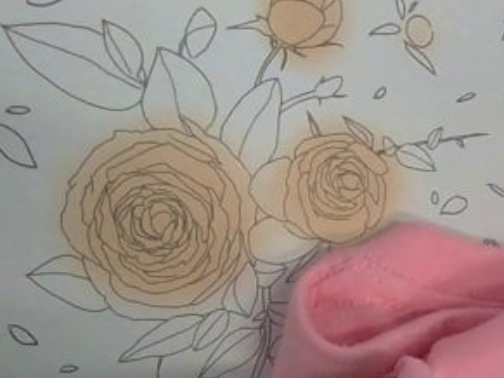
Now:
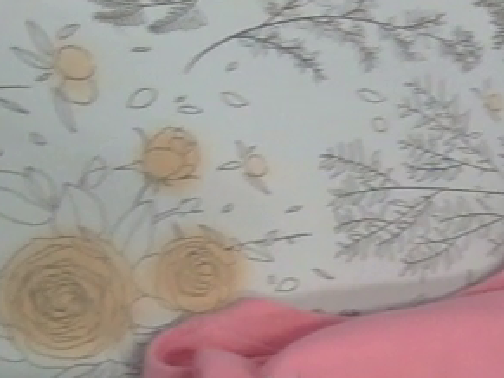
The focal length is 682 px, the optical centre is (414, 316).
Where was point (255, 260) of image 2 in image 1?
[414, 170]
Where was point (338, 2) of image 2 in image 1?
out of view
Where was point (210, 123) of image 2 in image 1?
out of view
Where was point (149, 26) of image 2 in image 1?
out of view
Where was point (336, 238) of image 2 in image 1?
out of view
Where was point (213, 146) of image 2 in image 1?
out of view
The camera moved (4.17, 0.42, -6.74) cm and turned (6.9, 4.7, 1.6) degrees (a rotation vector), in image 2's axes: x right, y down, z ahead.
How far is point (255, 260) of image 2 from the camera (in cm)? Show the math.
Match in image 1: (414, 170)
Lens distortion: small
Without the rotation = (414, 170) rotated by (-6.9, -4.7, -1.6) degrees = (355, 255)
Shift in x = 355 − 255 = 100 px
Pixels from centre = 355 − 414 = -59 px
Depth = (focal length × move right − pixels from centre × move ahead) / shift = (682 × 4.17 − (-59) × (-6.74)) / 100 = (2843.94 − 397.66) / 100 = 2446.28 / 100 = 24.5 cm
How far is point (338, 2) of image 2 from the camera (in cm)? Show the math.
Match in image 1: out of view, so can't triangulate
Depth ≈ 25.4 cm
